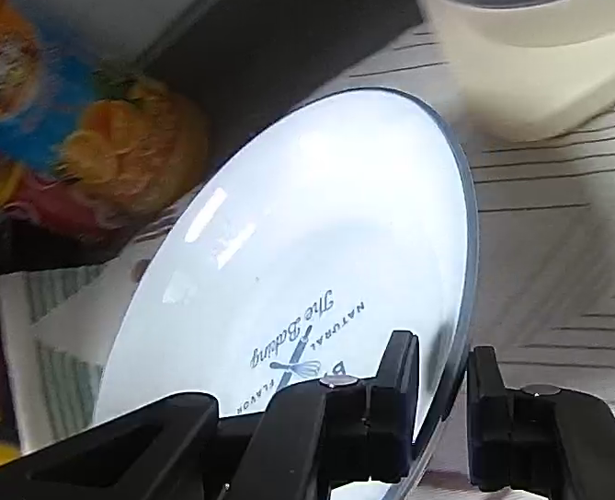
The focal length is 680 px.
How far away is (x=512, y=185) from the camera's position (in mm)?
258

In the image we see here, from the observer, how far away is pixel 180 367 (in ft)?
0.718

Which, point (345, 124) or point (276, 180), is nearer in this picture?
point (345, 124)

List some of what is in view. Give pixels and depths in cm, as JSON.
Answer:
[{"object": "plate", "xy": [332, 247], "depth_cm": 19.9}]

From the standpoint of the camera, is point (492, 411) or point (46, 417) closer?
point (492, 411)

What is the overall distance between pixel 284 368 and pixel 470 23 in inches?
6.06

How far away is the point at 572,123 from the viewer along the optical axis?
0.238 meters

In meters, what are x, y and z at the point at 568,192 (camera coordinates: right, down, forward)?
(0.096, -0.021, 0.240)

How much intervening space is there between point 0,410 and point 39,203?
132 millimetres

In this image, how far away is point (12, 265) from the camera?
44.5cm

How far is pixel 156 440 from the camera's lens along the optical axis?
0.084m

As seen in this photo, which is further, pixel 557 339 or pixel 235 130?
pixel 235 130

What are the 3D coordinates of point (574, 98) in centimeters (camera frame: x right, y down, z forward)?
(9.5, -5.4, 22.8)

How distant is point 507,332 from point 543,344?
0.051 ft

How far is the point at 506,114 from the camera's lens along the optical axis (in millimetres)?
248

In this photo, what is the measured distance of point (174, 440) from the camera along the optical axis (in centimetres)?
8.4

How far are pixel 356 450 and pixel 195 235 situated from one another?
5.53 inches

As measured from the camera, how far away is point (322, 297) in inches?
7.70
